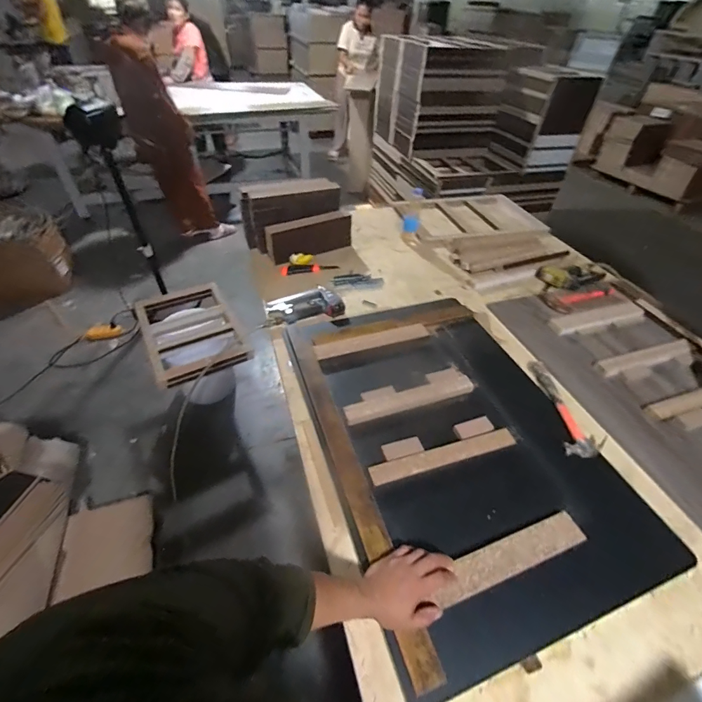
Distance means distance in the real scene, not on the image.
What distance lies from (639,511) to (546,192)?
238.3cm

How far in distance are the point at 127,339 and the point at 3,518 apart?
1.404 meters

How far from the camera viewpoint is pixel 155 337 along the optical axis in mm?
1605

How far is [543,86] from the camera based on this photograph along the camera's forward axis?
2059 millimetres

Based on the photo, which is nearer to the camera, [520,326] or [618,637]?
[618,637]

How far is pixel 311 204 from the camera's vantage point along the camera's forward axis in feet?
4.233

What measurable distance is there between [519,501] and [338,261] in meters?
0.934

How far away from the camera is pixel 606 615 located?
22.72 inches

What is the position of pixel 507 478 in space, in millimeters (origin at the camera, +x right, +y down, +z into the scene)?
(313, 254, 724)

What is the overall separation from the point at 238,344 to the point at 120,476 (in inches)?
31.77

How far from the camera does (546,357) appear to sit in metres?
0.976

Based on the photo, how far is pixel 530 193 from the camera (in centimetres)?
244.3

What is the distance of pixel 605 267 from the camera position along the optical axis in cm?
135.0

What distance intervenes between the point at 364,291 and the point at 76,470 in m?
1.386

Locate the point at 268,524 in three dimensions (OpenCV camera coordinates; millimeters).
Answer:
(-341, 720, 1502)

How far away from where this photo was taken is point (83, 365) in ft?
6.700

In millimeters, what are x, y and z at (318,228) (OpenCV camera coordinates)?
(-118, -441, 1308)

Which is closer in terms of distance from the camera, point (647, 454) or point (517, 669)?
point (517, 669)

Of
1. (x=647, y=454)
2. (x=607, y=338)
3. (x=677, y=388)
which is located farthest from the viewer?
(x=607, y=338)

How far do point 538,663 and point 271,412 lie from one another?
58.40 inches

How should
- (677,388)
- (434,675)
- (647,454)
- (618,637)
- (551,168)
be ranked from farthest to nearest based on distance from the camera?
(551,168) → (677,388) → (647,454) → (618,637) → (434,675)

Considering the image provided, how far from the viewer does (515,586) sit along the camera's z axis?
59.1cm

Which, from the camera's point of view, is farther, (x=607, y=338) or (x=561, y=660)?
(x=607, y=338)
